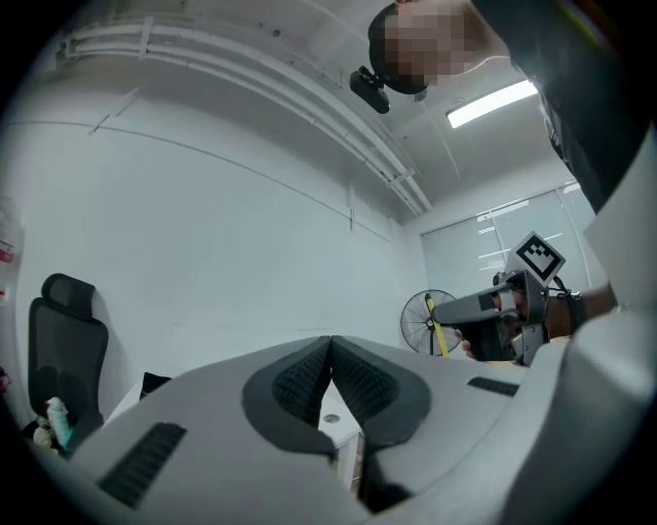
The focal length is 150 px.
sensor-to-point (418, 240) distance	2.391 metres
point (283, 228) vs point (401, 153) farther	Point (401, 153)
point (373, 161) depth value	1.420 metres
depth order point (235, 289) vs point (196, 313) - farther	Point (235, 289)
